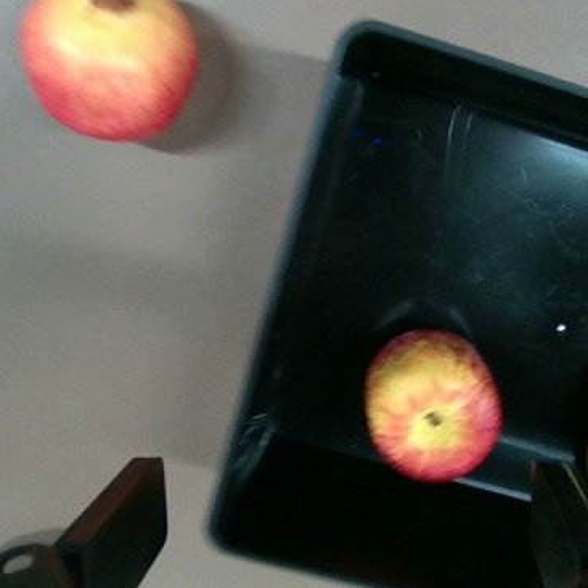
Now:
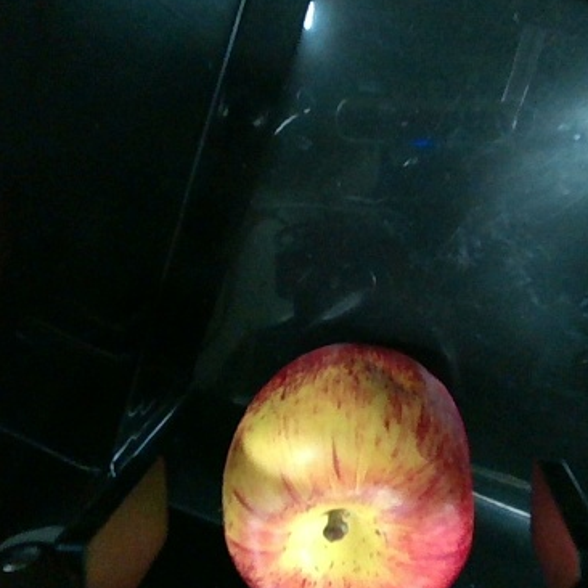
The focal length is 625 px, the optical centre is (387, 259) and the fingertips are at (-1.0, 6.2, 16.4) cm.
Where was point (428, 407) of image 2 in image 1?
[473, 357]
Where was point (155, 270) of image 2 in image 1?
[299, 297]
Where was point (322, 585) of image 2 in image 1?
[428, 452]
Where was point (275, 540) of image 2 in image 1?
[404, 430]
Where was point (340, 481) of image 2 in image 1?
[438, 394]
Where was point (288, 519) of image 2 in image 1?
[411, 418]
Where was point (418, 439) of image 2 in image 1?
[472, 371]
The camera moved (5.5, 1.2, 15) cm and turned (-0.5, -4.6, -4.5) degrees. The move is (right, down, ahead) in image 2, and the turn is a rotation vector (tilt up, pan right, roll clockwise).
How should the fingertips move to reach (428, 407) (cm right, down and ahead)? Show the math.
Same point in image 1: (473, 357)
Lens distortion: small
Without the rotation = (473, 357) rotated by (0.5, 4.6, 4.5) degrees = (517, 361)
Shift in x = 517 - 428 = 89 px
Pixels from centre = 517 - 387 = 130 px
Depth = (focal length * move right - pixels from centre * move ahead) / shift = (625 * 5.5 - 130 * 15) / 89 = (3437.5 - 1950) / 89 = 1487.5 / 89 = 16.7 cm
Right of the camera = (x - centre x) * depth / focal length = (428 - 387) * 16.7 / 625 = 1.1 cm
Down from the camera = (y - centre y) * depth / focal length = (407 - 259) * 16.7 / 625 = 4.0 cm
From the fingertips = (right, down, depth) - fingertips = (1.1, 4.0, 16.7) - (-1.0, 6.2, 16.4) = (2.1, -2.2, 0.3) cm
Between the fingers? no
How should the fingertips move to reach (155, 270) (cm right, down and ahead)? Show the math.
Same point in image 1: (299, 297)
Lens distortion: small
Without the rotation = (299, 297) rotated by (0.5, 4.6, 4.5) degrees = (347, 286)
Shift in x = 347 - 155 = 192 px
Pixels from centre = 347 - 387 = -40 px
Depth = (focal length * move right - pixels from centre * move ahead) / shift = (625 * 5.5 - (-40) * 15) / 192 = (3437.5 - (-600)) / 192 = 4037.5 / 192 = 21.0 cm
Right of the camera = (x - centre x) * depth / focal length = (155 - 387) * 21.0 / 625 = -7.8 cm
Down from the camera = (y - centre y) * depth / focal length = (270 - 259) * 21.0 / 625 = 0.4 cm
From the fingertips = (right, down, depth) - fingertips = (-7.8, 0.4, 21.0) - (-1.0, 6.2, 16.4) = (-6.8, -5.8, 4.6) cm
Between the fingers? no
